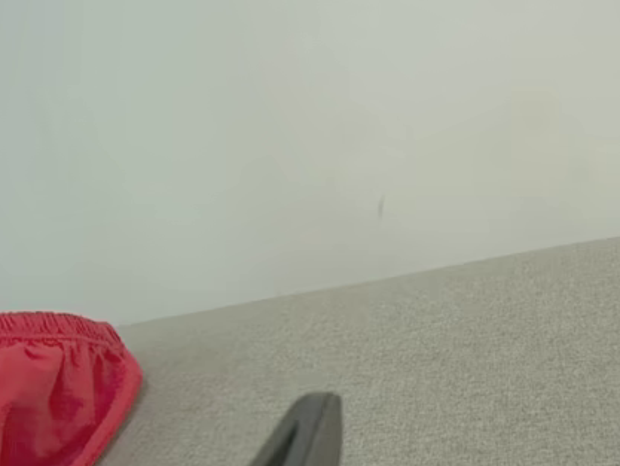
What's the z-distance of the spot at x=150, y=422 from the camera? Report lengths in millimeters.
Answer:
380 mm
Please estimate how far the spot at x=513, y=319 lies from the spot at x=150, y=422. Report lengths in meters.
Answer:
0.190 m
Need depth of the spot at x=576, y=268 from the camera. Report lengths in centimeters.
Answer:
42.0 cm
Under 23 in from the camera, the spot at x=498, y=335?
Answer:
Yes
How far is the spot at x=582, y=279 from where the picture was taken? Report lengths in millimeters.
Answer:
396 mm
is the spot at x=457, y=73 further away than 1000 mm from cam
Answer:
No
